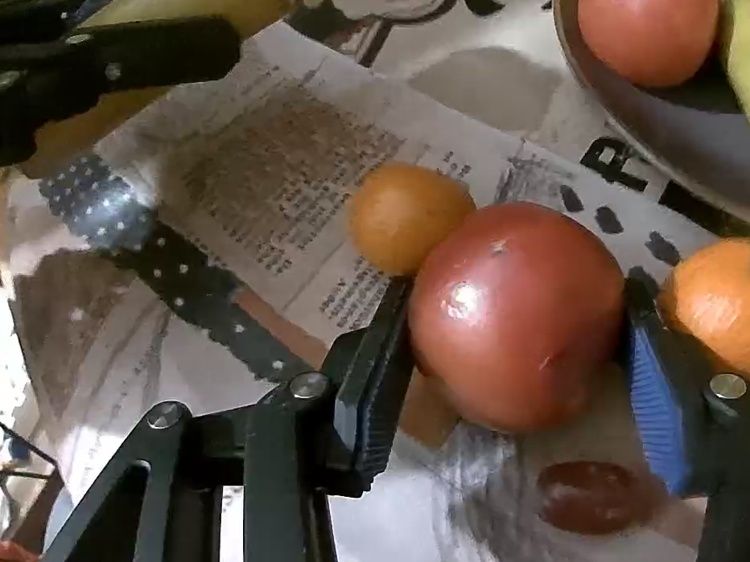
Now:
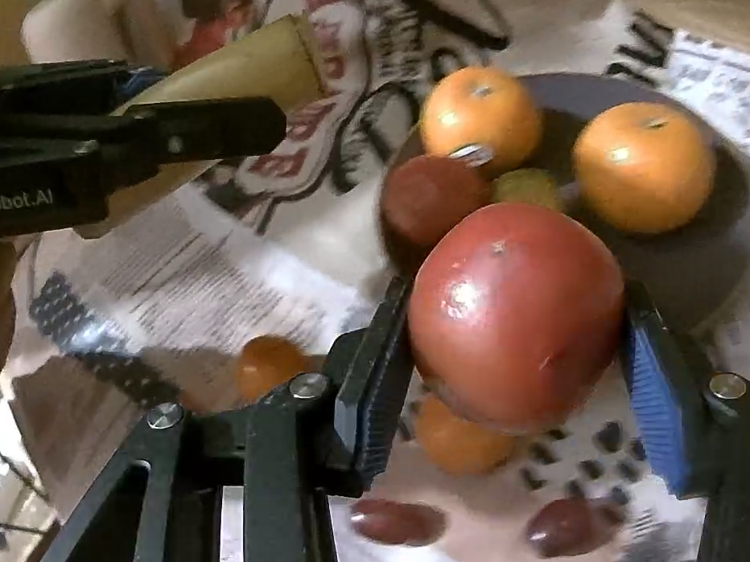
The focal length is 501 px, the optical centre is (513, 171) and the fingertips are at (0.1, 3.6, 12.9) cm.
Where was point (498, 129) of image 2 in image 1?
out of view
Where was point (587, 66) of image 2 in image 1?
out of view
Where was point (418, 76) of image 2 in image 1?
out of view
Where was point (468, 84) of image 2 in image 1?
out of view
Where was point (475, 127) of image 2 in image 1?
out of view
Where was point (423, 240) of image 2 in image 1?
[632, 62]
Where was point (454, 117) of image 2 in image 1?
out of view
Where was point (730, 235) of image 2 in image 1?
out of view
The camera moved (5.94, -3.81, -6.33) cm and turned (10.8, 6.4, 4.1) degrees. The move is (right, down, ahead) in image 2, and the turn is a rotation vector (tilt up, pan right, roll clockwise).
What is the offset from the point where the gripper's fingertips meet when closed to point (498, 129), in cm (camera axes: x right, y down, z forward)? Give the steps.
Match in image 1: out of view, so can't triangulate
Depth ~ 24.3 cm
Right of the camera = (x - centre x) * depth / focal length = (498 - 513) * 24.3 / 501 = -0.7 cm
Down from the camera = (y - centre y) * depth / focal length = (129 - 171) * 24.3 / 501 = -2.0 cm
From the fingertips = (right, down, depth) - fingertips = (-0.7, -2.0, 24.3) - (0.1, 3.6, 12.9) = (-0.8, -5.6, 11.4) cm
Between the fingers? no
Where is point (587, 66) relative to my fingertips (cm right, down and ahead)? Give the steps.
Match in image 1: out of view, so can't triangulate
Depth ~ 34.1 cm
Right of the camera ~ 5.1 cm
Down from the camera ~ -7.3 cm
From the fingertips = (right, down, depth) - fingertips = (5.1, -7.3, 34.1) - (0.1, 3.6, 12.9) = (5.0, -10.9, 21.2) cm
Between the fingers? no
